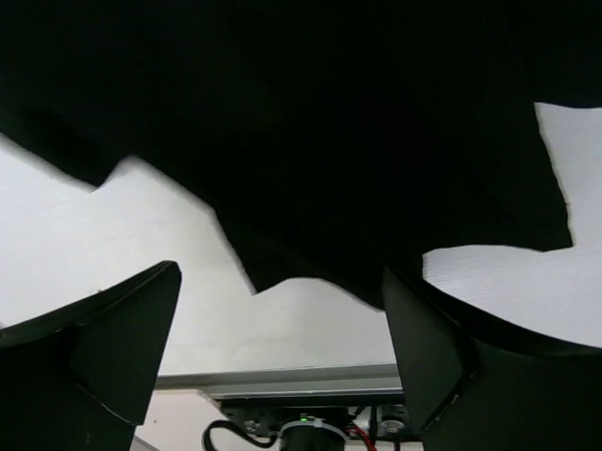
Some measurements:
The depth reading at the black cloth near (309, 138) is 0.166 meters.
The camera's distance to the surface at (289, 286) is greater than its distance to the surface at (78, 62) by 0.089 meters.
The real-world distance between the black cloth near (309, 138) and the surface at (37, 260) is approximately 0.232 meters.
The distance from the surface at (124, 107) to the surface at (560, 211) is 0.198 meters.
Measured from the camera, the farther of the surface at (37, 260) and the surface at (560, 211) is the surface at (37, 260).
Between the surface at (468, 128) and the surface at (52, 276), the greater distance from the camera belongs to the surface at (52, 276).
